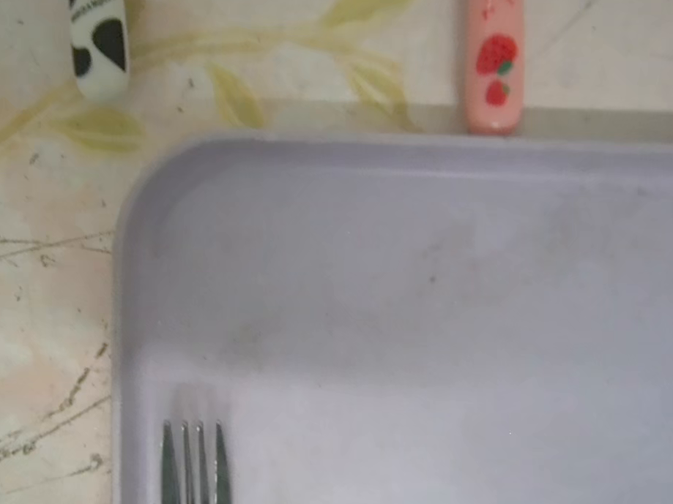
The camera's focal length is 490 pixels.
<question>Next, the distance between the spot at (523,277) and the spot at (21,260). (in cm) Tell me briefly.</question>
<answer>Approximately 16.0 cm.</answer>
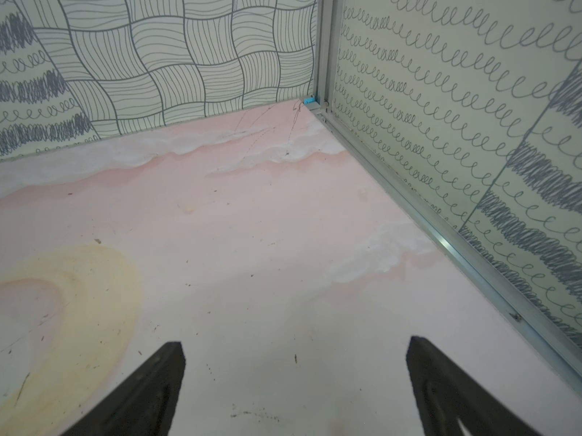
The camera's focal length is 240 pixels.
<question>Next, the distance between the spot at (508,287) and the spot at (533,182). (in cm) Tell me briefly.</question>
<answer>Approximately 10.5 cm.</answer>
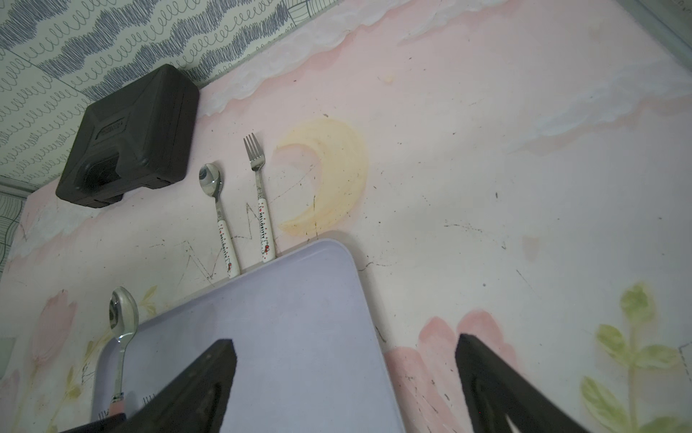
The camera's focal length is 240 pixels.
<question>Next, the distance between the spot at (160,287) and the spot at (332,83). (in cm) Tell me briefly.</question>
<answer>Approximately 36.4 cm.</answer>
